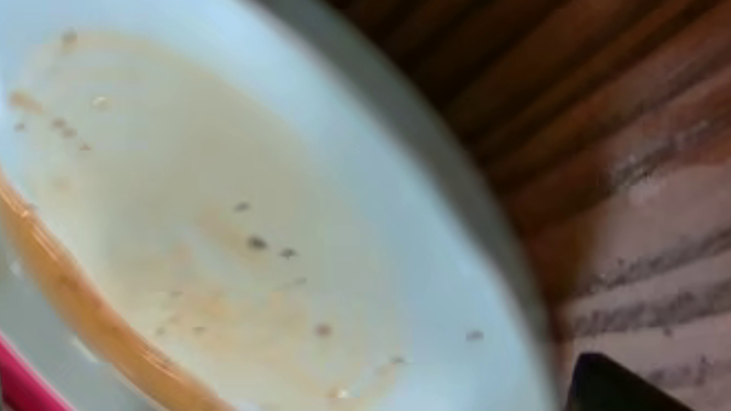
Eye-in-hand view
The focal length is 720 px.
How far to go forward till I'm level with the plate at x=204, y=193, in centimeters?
Around 5.3 cm to go.
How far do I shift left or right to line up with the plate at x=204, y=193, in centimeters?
From here, 1.6 cm left.
